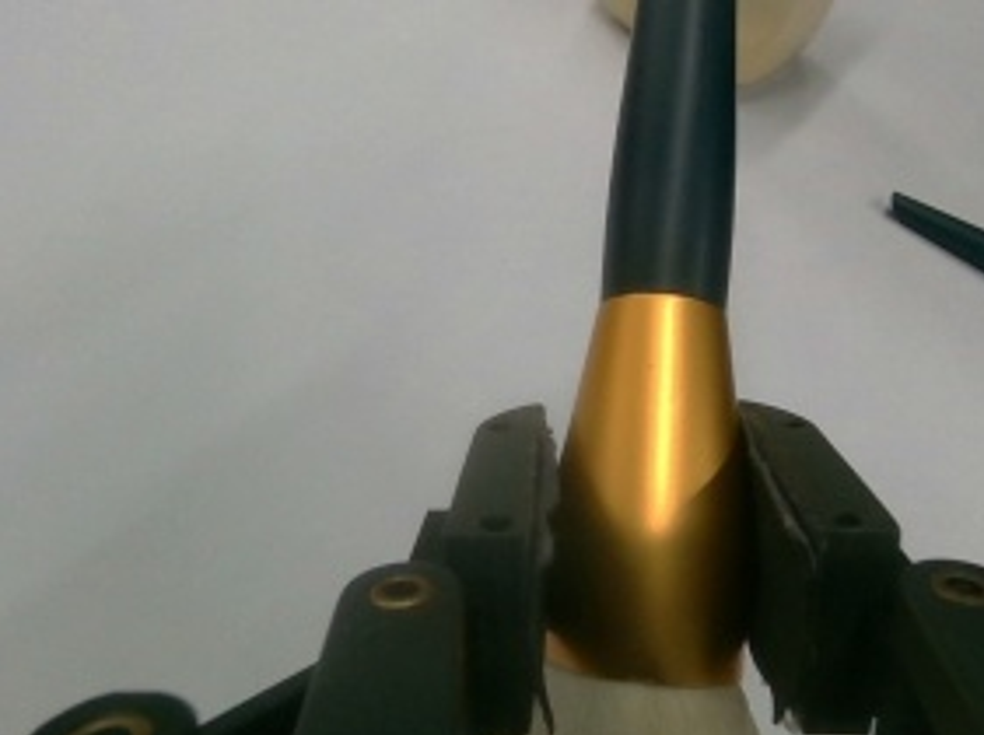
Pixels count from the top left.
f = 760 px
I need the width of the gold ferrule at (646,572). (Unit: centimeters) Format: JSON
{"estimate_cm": 1.9}
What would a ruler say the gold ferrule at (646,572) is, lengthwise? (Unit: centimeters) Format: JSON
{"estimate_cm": 4.1}
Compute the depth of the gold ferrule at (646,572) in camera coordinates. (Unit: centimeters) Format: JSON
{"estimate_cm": 7.9}
